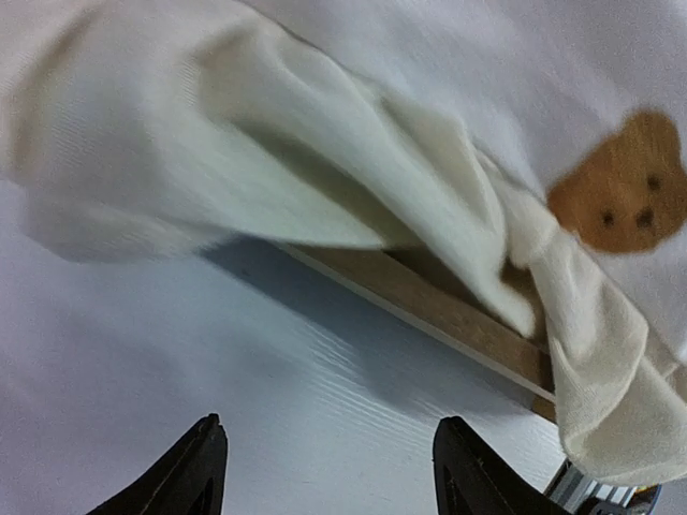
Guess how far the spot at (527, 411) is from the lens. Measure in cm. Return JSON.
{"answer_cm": 19.8}

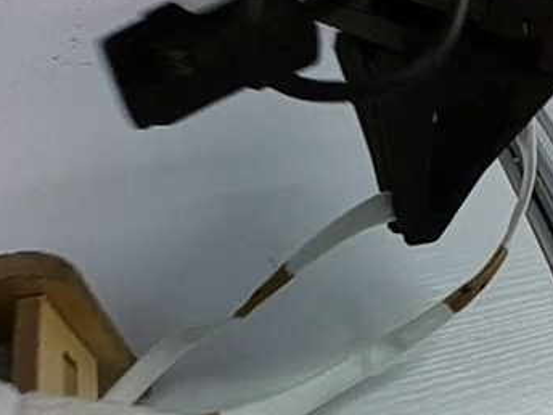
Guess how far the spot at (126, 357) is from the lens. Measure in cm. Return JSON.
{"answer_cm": 20.9}

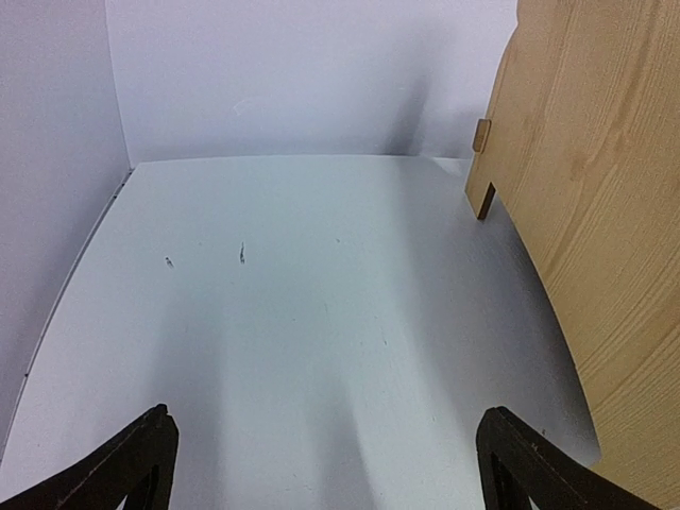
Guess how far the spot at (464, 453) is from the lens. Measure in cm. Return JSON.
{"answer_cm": 17.4}

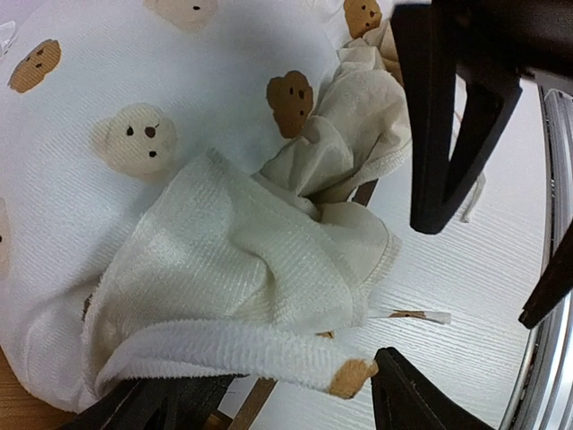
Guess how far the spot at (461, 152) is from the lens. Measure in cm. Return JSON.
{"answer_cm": 9.7}

